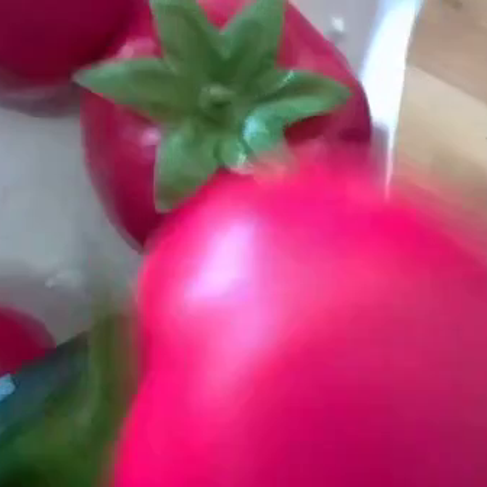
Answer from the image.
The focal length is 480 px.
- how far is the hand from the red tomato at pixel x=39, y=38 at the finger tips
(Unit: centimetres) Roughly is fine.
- 10 cm.
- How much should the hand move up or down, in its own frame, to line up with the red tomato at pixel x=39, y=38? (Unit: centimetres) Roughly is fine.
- Up by 7 cm.
